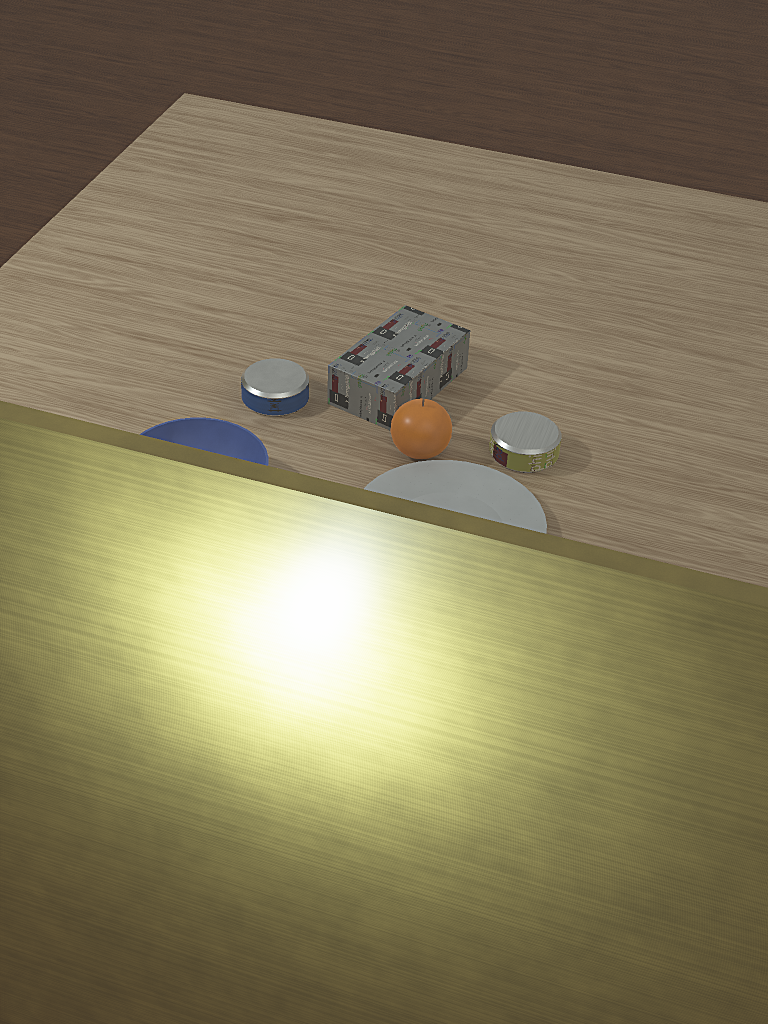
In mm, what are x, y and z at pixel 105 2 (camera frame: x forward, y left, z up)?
(4629, 830, 1518)

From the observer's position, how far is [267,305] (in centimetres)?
212.8

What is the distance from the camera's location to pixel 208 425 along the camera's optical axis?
1835 mm

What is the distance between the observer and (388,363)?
1.924 meters

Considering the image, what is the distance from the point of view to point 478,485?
182.4cm

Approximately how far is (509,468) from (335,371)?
0.249 metres

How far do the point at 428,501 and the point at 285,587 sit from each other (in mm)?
620

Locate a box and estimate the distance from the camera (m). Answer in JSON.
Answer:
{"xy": [397, 365], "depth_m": 1.921}

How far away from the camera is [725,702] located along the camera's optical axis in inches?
44.34

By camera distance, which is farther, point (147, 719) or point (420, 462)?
point (420, 462)

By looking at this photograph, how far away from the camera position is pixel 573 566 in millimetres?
1096

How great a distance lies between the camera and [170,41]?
4428 mm

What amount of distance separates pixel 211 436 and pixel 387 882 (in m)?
0.649

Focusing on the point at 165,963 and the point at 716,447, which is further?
the point at 716,447

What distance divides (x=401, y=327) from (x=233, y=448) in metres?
0.301

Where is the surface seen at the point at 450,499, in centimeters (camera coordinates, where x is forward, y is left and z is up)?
(181.1, -7.8, 1.5)

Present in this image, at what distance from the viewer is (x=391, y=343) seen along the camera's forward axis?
195.9 cm

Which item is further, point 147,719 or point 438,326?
point 438,326
